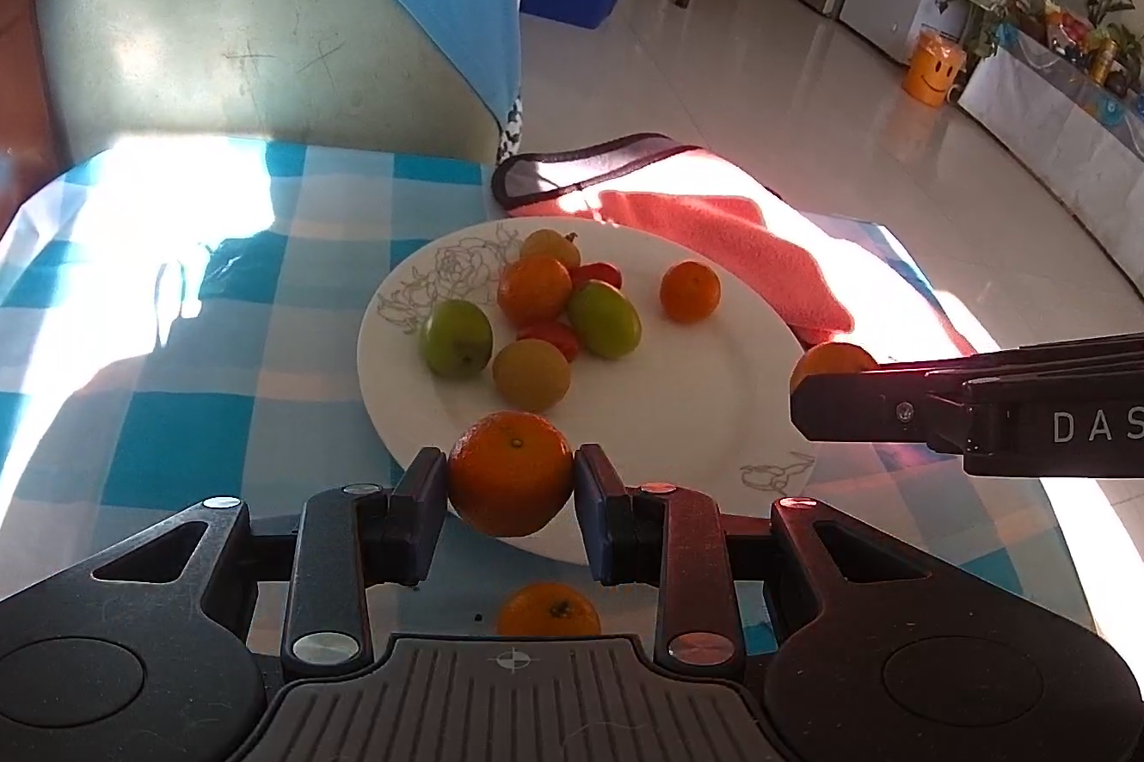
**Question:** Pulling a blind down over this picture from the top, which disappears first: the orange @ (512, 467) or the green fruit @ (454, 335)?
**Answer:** the green fruit

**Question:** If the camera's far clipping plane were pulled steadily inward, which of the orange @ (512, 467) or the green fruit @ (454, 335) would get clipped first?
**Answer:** the green fruit

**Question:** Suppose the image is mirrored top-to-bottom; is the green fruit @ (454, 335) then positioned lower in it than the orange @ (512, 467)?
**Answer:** yes

